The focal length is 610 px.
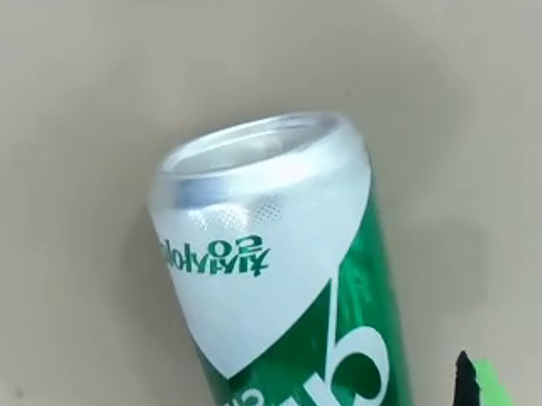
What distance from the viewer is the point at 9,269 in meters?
0.160

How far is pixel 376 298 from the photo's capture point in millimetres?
125

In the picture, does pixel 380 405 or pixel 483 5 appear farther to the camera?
pixel 483 5

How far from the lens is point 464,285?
180 millimetres

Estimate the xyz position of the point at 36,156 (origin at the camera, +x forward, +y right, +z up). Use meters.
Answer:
(0.154, -0.062, 0.013)

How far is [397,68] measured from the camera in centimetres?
16.0

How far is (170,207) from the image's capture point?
119 mm

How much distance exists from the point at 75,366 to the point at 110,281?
0.030 metres

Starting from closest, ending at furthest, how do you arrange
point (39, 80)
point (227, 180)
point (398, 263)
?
point (227, 180) < point (39, 80) < point (398, 263)

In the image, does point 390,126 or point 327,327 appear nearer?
point 327,327

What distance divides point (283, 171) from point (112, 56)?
0.213 ft

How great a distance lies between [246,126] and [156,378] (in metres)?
0.082

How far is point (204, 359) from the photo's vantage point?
0.135 m

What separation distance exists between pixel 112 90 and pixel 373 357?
0.091 metres

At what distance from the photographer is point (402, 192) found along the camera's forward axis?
169mm

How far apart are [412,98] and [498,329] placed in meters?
0.081

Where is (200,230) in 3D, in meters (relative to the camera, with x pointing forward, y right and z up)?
(0.116, -0.013, -0.005)

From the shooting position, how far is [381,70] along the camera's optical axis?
160mm

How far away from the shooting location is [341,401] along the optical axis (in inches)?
4.96

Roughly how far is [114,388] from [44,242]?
49 mm

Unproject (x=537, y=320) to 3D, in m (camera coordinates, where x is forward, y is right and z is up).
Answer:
(0.188, 0.088, -0.038)

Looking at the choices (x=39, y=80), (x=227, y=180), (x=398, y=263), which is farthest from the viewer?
(x=398, y=263)

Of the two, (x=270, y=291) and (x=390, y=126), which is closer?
(x=270, y=291)
